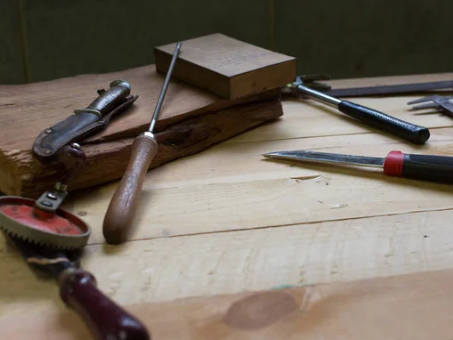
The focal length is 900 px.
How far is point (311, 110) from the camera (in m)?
1.163
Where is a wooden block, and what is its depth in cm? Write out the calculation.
Position in the image: (227, 66)
Edges: (154, 57), (295, 75)
Size in pixels = √((295 - 154)² + (75 - 57)²) = 142 px
True size ≈ 17.1 cm
Depth = focal length × true size / size in pixels = 900 × 17.1 / 142 = 108.4 cm
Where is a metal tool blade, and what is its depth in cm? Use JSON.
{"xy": [400, 88], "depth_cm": 122.7}
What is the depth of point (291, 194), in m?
0.931
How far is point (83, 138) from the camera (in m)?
0.939
